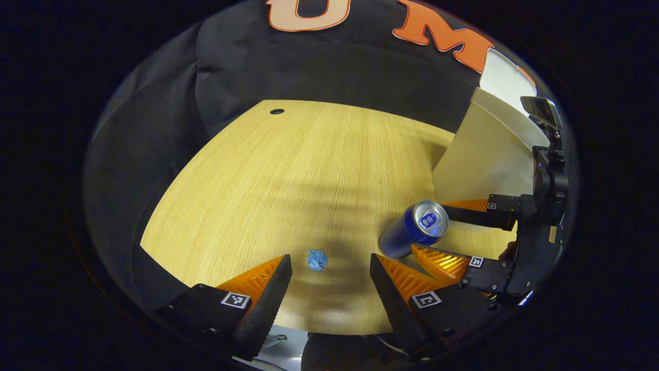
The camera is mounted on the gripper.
Prompt: Depth to the point at x=401, y=96, please. No need to be exact.
Response: 42 centimetres.

Prompt: Tell me the distance between the point at x=258, y=168 and the point at x=285, y=242. No need to be exact.
Response: 17 centimetres.

Prompt: Taking 20 centimetres as the threshold, is the point at x=350, y=182 beyond it from the camera? (Y/N)
Response: Y.

Prompt: From this vantage point, how far off is the point at x=258, y=168? No need to be exact.
Response: 30 centimetres.

Prompt: distance from camera to the point at x=279, y=165? No need to be exact.
Response: 31 centimetres.

Prompt: For my depth test, please say which of the point at x=297, y=92 and the point at x=285, y=242 is the farther object.
Response: The point at x=297, y=92.

Prompt: Give an estimate of the distance between the point at x=297, y=92 and the point at x=401, y=96. No need to be exact.
Response: 35 centimetres.

